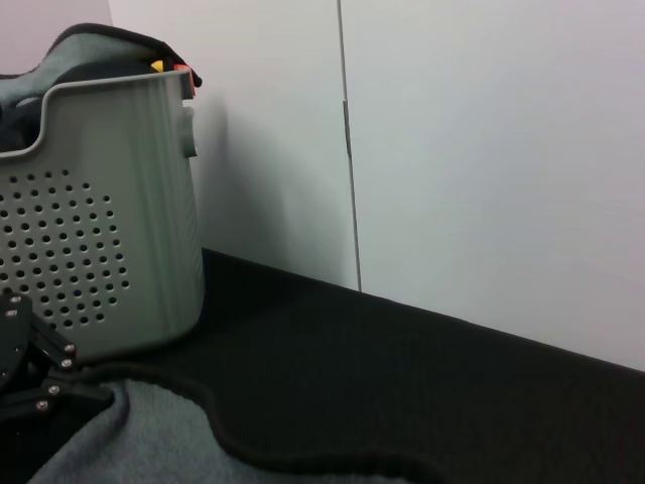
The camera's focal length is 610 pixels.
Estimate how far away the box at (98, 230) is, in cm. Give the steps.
Actual span ≈ 19.4 cm
Endpoints: (90, 80), (106, 356)
Span in the image = sqrt((106 - 90)^2 + (356 - 80)^2) = 276 px
Depth = focal length * actual span / span in the image = 610 * 19.4 / 276 = 42.9 cm
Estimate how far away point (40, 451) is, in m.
0.351
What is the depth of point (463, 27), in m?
0.428
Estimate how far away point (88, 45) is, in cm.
52.0
